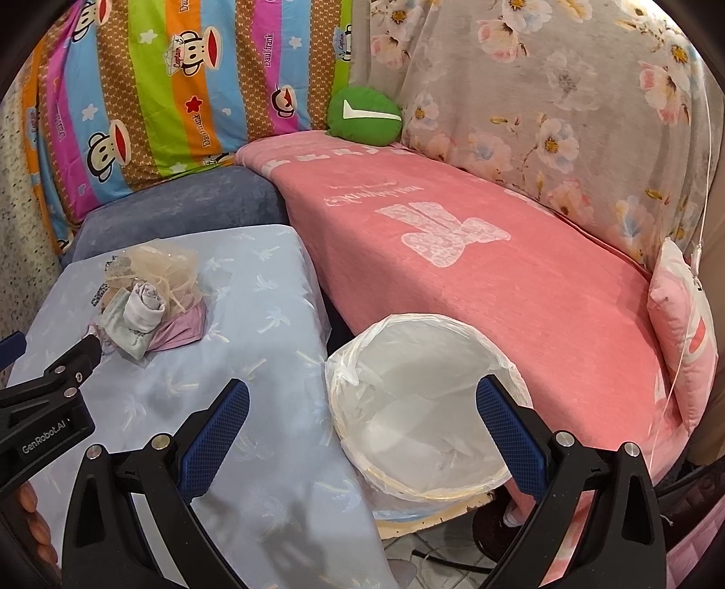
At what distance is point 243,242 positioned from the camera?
0.515 metres

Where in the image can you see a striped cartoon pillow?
[172,91]

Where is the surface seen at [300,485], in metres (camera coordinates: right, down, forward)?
(-0.061, 0.171, 0.221)

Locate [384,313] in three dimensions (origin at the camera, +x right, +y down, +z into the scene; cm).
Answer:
(3.7, 1.5, 50.5)

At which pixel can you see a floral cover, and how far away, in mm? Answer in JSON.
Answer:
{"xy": [567, 113], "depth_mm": 523}

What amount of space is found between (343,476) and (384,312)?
31.5 cm

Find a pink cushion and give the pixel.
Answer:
(684, 326)

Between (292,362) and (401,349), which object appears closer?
(292,362)

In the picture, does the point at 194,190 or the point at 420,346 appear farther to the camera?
the point at 194,190

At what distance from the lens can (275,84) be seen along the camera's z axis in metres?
0.817

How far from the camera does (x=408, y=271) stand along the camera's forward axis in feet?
1.452

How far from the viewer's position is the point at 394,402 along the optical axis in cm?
49.5

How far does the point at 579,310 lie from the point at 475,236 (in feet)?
0.850

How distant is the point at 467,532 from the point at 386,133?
162.9cm

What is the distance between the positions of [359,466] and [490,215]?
25.02 inches

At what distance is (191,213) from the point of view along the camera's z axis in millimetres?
660

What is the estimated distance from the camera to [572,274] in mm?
480

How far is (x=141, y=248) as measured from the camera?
1.107 feet

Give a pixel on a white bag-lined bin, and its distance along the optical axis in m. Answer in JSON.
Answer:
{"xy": [426, 408], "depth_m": 0.482}

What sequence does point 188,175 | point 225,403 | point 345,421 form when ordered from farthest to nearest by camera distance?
point 188,175, point 345,421, point 225,403

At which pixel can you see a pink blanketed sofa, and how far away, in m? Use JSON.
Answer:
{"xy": [476, 254], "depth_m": 0.485}

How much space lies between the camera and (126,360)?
0.282 meters

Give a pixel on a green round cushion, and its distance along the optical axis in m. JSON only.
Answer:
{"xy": [365, 116], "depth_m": 1.042}
